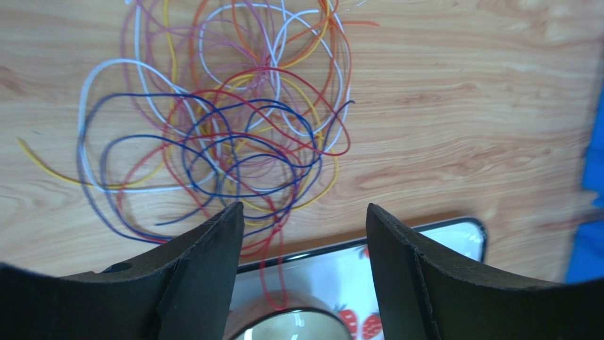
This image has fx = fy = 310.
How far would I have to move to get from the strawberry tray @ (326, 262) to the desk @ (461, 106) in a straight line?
They're about 223 mm apart.

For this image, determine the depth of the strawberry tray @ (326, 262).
About 316 mm from the camera.

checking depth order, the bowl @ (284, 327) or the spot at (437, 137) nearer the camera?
The bowl @ (284, 327) is nearer.

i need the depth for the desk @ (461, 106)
The desk @ (461, 106) sits about 334 mm away.

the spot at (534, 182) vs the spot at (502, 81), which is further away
The spot at (534, 182) is more distant.

